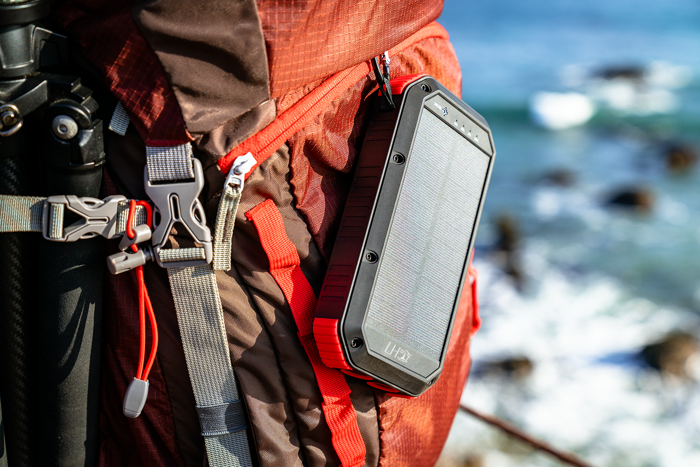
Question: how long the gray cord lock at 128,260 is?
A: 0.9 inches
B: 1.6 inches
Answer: A

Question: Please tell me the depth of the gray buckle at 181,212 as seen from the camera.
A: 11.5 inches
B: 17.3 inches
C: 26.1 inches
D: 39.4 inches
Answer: B

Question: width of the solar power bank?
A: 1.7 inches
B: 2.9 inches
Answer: B

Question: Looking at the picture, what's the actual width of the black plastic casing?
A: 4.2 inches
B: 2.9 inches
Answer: B

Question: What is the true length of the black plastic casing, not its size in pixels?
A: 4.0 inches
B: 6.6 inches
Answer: B

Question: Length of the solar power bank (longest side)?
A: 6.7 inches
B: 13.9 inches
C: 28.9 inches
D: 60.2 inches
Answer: A

